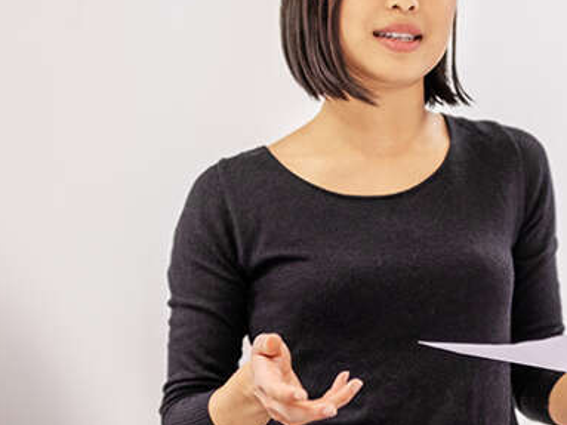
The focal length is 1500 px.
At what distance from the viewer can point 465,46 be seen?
3.38 m

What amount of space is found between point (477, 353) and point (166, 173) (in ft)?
5.27

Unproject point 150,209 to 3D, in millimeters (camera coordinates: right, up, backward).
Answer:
(-260, 5, -2991)

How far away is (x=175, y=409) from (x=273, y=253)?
238 millimetres

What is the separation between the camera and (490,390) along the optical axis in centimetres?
199

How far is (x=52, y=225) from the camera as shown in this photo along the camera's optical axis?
2.89 m

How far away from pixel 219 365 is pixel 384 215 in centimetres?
29

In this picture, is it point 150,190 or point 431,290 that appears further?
point 150,190

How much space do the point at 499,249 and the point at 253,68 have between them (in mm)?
1218

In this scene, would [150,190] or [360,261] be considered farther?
[150,190]

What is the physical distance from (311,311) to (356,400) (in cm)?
13

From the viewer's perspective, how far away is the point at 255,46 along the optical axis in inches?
124

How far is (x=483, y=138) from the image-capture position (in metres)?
2.12

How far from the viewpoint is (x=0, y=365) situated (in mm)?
2800

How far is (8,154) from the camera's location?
287 cm

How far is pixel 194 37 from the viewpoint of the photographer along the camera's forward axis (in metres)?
3.08

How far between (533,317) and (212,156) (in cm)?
111

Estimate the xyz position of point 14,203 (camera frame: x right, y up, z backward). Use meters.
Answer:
(-0.50, 0.02, -2.86)

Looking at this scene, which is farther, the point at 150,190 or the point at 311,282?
the point at 150,190

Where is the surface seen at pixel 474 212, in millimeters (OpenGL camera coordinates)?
(259, 0, -2025)

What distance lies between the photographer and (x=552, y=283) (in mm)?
2147
